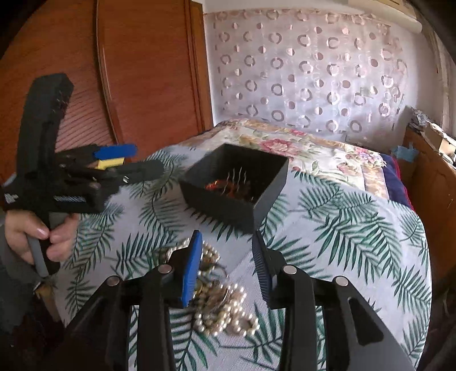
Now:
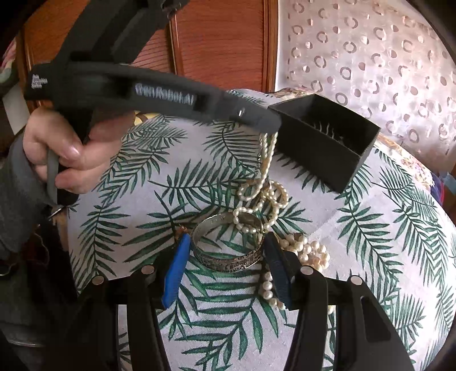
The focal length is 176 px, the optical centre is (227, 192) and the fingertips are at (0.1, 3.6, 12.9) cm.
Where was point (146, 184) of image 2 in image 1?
[103, 260]
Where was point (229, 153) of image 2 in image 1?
[158, 222]
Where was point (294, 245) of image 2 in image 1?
[213, 289]
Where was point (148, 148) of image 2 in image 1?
[99, 227]
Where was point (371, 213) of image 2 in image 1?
[287, 242]
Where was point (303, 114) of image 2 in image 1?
[213, 169]
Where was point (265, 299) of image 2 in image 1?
[200, 331]
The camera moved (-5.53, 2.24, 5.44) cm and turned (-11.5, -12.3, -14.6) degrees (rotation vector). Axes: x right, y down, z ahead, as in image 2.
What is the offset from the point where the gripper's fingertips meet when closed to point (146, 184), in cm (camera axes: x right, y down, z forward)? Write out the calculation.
Same point in image 1: (103, 260)
Lens distortion: too large to triangulate
Estimated depth: about 20.0 cm
Right of the camera: about -9.8 cm
Down from the camera: about -1.0 cm
Offset = (right, down, depth) - fingertips = (-9.8, -1.0, 20.0) - (0.1, 3.6, 12.9) = (-9.9, -4.6, 7.1) cm
If I closed now, would that point be between the fingertips? no
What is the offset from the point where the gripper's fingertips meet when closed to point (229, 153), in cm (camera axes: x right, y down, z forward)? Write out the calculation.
Same point in image 1: (158, 222)
Lens distortion: too large to triangulate
Estimated depth: about 22.6 cm
Right of the camera = (x - centre x) * depth / focal length = (229 - 227) * 22.6 / 176 = 0.3 cm
Down from the camera = (y - centre y) * depth / focal length = (153 - 192) * 22.6 / 176 = -5.0 cm
Offset = (right, down, depth) - fingertips = (0.3, -5.0, 22.6) - (0.1, 3.6, 12.9) = (0.2, -8.6, 9.7) cm
If I closed now, would that point be between the fingertips? no
